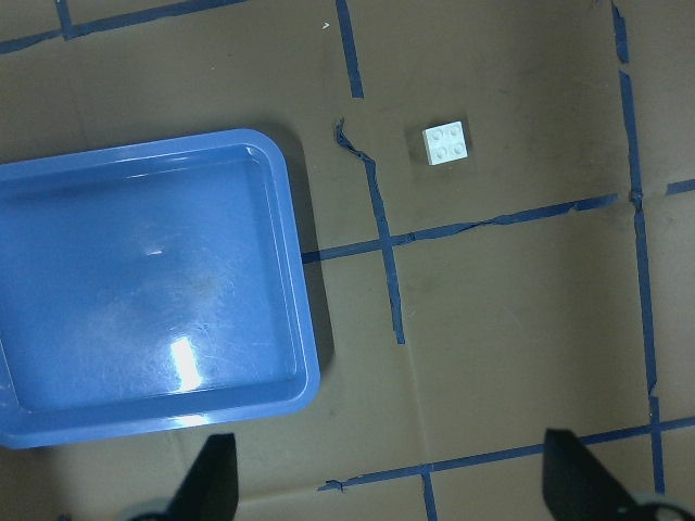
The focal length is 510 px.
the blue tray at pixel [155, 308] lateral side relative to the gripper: left
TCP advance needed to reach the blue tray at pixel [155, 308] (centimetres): 32.8
